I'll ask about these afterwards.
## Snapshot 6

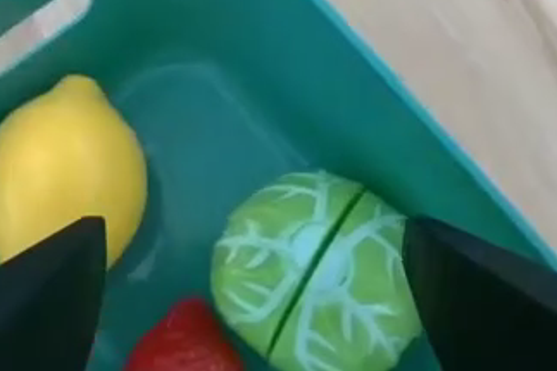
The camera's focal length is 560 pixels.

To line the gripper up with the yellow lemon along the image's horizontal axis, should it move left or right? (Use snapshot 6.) left
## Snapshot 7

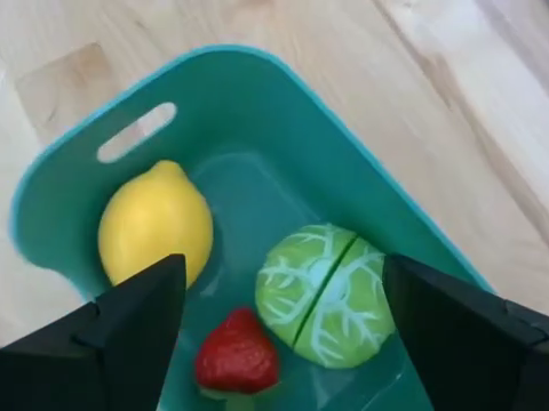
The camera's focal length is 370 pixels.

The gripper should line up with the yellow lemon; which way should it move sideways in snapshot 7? left
